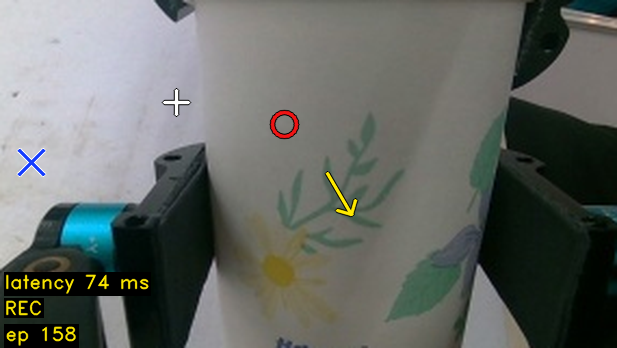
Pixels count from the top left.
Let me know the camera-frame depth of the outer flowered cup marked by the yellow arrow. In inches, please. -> 2.6
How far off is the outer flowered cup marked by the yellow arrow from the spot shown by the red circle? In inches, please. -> 0.6
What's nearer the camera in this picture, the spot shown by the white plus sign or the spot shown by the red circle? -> spot shown by the red circle
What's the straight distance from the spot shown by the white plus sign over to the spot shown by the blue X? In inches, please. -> 2.4
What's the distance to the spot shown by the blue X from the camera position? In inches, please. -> 7.1
